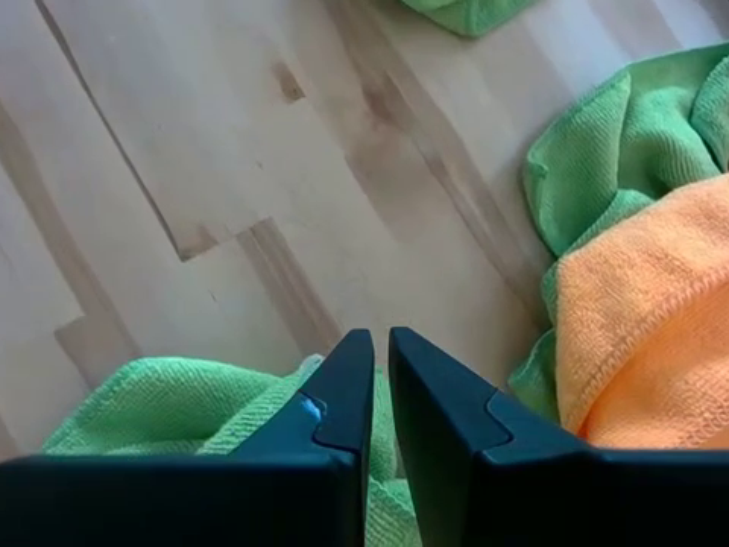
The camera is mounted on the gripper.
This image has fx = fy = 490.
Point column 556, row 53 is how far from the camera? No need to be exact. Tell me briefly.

Depth: 27cm.

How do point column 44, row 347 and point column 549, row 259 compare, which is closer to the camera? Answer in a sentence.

Point column 44, row 347 is closest.

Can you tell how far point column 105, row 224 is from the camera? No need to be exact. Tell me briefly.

Somewhere near 20cm.

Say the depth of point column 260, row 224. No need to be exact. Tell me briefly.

Close to 22cm.

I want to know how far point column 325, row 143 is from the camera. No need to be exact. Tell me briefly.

About 23cm from the camera.

